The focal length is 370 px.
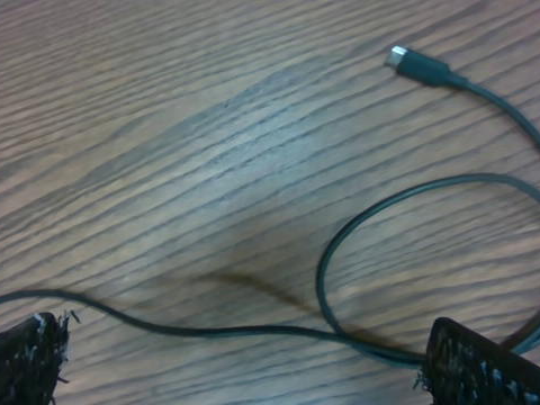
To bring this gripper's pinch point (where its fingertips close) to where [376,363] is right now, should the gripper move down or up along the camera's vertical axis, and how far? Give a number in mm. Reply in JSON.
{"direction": "down", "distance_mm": 48}

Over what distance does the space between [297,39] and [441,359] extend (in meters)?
0.166

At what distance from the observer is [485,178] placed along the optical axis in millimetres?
192

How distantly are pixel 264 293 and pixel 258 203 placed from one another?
0.047m

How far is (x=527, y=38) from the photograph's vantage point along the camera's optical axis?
196 millimetres

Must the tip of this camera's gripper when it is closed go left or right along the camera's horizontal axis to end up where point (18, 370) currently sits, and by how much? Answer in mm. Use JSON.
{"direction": "left", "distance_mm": 46}

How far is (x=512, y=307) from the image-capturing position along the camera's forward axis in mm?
190

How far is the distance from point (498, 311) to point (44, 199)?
0.245m

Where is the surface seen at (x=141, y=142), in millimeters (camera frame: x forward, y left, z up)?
(193, 69, 32)

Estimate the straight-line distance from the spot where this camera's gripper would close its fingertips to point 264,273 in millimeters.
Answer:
95

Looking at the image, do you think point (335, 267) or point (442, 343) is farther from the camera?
point (335, 267)

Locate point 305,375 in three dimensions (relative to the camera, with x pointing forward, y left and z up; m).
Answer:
(0.187, -0.018, -0.088)

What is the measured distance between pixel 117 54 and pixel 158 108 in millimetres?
38

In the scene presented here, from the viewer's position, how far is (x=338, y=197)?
0.192 meters

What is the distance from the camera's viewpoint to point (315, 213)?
19.1 cm

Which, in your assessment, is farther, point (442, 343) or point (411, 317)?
point (411, 317)

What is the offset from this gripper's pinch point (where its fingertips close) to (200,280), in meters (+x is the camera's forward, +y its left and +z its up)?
(0.095, 0.031, -0.007)

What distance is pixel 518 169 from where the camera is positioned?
0.633ft

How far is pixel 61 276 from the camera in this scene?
0.621ft

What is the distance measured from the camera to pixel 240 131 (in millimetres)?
193

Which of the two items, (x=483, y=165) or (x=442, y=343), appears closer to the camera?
(x=442, y=343)

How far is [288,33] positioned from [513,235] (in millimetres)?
157

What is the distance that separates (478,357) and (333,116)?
14.1cm

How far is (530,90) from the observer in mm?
195

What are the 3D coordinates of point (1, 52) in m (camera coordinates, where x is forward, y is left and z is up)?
(0.195, 0.150, 0.084)
